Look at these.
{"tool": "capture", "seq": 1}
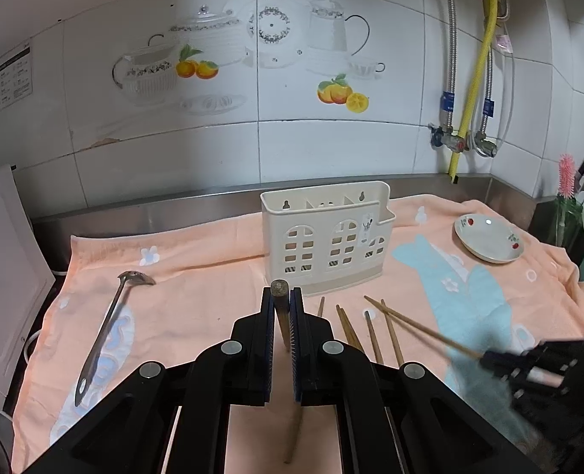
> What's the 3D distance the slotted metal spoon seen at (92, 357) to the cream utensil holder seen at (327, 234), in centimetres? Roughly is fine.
36 cm.
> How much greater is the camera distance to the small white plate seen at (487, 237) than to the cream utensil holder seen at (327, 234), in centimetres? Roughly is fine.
17 cm.
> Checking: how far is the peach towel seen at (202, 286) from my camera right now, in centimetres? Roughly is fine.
39 cm.
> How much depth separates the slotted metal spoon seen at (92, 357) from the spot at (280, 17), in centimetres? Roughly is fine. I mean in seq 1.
6 cm.
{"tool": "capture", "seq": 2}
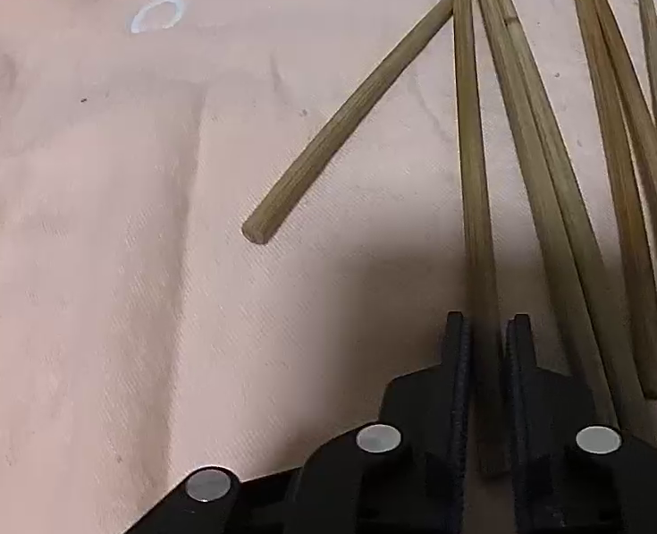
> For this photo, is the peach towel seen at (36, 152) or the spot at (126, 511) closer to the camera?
The spot at (126, 511).
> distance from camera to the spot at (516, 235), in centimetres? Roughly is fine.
14 cm.
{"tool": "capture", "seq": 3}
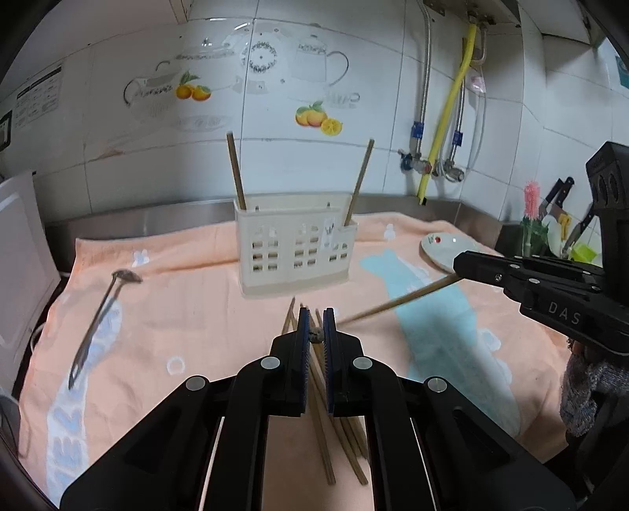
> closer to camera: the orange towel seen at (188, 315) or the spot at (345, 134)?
The orange towel seen at (188, 315).
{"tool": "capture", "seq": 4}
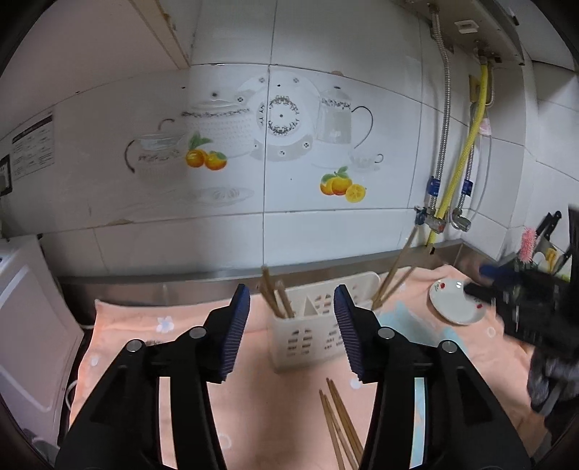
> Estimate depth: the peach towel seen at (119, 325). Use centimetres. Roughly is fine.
33 cm.
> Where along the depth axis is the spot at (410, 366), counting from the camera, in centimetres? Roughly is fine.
6 cm.
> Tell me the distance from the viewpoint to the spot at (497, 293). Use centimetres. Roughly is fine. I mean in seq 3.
43 cm.
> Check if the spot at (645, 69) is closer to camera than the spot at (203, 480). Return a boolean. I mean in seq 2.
False
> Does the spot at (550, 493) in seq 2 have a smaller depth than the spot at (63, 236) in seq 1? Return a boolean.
True
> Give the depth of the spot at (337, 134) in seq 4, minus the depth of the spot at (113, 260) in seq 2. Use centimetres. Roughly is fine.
21 cm.
